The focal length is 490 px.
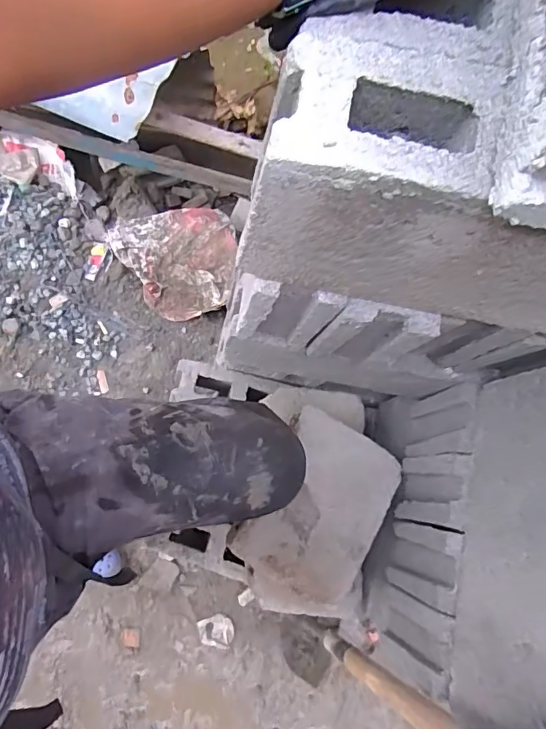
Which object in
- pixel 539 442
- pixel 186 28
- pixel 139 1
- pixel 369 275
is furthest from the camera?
pixel 539 442

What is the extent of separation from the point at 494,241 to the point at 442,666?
541 millimetres

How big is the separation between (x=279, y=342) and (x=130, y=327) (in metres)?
0.80

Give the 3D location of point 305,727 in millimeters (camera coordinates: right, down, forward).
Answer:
(59, 931, 1327)

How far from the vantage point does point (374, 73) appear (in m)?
0.33

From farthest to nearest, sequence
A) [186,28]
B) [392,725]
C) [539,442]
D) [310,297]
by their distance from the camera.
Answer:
[392,725] → [539,442] → [310,297] → [186,28]

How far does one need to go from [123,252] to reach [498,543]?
105.4cm

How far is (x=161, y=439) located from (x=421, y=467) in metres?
0.45

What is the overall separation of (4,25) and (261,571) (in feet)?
2.53

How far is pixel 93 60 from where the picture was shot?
26.0 cm

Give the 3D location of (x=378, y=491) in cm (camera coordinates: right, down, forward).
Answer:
(15.2, 20.1, 83.8)

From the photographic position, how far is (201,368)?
1.06 m

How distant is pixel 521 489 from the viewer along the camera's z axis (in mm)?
605

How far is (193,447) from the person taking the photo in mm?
538

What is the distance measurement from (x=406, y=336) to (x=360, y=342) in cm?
8.5

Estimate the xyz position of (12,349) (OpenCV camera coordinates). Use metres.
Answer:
(-0.762, -0.044, 1.296)

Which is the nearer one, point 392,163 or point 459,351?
point 392,163

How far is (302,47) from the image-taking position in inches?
13.01

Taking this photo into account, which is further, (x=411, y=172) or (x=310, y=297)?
(x=310, y=297)

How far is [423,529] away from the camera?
76.0cm

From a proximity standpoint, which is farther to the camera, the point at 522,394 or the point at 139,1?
the point at 522,394

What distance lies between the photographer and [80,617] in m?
1.25

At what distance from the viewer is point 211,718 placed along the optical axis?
1259 millimetres
